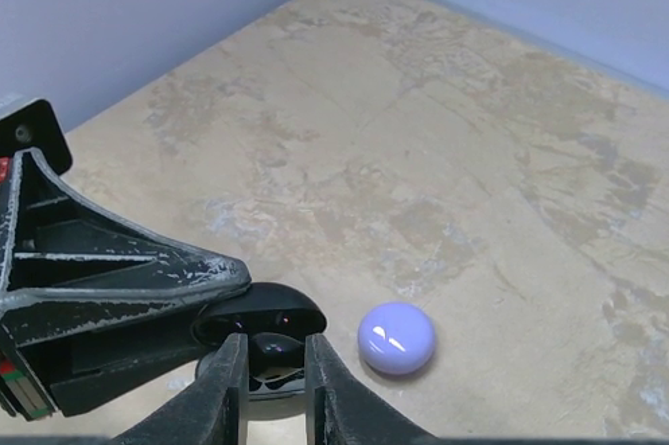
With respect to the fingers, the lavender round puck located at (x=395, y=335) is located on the right.
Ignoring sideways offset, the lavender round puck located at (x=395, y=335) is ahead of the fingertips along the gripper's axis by 0.11 meters.
